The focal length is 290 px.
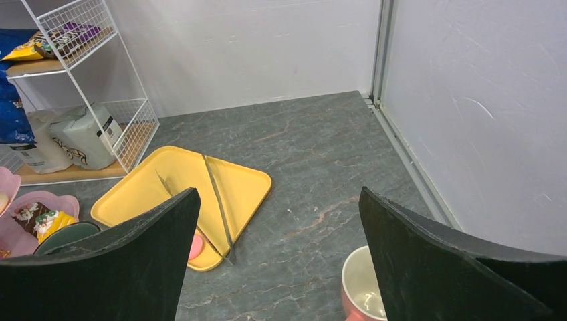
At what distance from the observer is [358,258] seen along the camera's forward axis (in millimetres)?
336

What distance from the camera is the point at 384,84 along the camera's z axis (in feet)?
2.444

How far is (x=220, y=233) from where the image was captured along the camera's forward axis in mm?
489

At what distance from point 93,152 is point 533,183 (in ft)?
2.457

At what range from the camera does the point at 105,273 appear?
71 mm

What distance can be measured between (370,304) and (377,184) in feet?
0.732

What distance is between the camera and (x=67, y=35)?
0.510 meters

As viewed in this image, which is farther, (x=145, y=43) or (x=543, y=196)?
(x=145, y=43)

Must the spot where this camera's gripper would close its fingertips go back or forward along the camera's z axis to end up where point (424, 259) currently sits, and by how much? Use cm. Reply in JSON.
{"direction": "back", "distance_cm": 6.6}

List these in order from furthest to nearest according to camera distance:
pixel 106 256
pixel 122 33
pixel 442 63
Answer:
pixel 122 33 → pixel 442 63 → pixel 106 256

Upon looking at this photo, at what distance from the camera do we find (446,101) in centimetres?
48.9

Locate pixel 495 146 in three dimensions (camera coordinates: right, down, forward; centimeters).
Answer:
(29.1, -2.1, 39.0)

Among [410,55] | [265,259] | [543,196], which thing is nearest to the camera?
[543,196]

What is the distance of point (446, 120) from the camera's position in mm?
495

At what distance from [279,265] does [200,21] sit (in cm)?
55.1

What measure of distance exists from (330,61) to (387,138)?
256 mm

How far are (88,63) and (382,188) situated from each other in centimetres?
72.9

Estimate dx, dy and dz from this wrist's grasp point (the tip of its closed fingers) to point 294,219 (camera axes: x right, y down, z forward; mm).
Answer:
(23, 83, 349)

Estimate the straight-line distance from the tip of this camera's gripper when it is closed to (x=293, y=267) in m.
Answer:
0.318

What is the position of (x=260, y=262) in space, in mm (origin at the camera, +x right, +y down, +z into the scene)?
(-34, 157, 446)

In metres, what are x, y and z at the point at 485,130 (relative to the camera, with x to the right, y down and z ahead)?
(0.289, -0.044, 0.407)

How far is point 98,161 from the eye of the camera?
623 mm

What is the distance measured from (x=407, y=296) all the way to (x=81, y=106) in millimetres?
738

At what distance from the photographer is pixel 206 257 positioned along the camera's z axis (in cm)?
45.7

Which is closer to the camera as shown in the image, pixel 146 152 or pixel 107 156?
pixel 107 156

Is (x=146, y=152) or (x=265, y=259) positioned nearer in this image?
(x=265, y=259)

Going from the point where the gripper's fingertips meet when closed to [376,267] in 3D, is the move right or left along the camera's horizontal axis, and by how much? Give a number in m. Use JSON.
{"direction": "right", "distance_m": 0.044}
